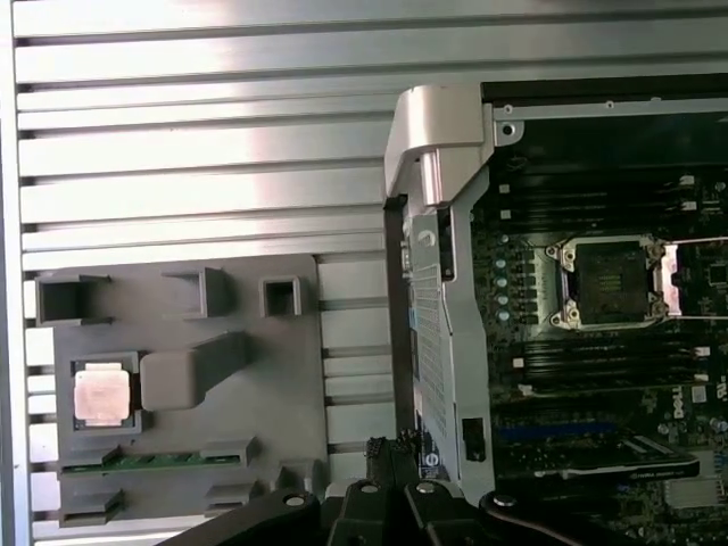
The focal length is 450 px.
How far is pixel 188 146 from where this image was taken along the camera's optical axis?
1.247ft

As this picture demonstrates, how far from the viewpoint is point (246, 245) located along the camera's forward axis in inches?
14.91

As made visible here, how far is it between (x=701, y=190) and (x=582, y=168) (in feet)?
0.350

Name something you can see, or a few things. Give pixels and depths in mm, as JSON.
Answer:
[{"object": "thin green strip", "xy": [155, 462], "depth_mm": 347}, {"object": "socket", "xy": [612, 283], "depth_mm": 362}, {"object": "cpu", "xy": [101, 395], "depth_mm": 350}]

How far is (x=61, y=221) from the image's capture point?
0.377 meters

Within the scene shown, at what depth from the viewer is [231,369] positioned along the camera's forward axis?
331 mm

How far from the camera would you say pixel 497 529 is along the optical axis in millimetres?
99

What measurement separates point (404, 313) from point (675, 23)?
1.124ft

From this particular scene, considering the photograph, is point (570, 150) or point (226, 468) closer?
point (570, 150)

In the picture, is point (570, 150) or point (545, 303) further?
point (545, 303)

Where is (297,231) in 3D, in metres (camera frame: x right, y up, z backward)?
(-0.055, 0.040, -0.380)

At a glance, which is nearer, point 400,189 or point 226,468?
point 400,189

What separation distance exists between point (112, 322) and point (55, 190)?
0.405 feet

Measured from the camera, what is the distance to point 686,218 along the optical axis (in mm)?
367

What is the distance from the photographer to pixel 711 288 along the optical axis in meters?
0.366

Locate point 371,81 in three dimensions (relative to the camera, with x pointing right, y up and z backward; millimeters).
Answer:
(7, 169, -384)

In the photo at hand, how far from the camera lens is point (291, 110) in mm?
382

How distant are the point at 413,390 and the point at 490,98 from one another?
0.751 ft
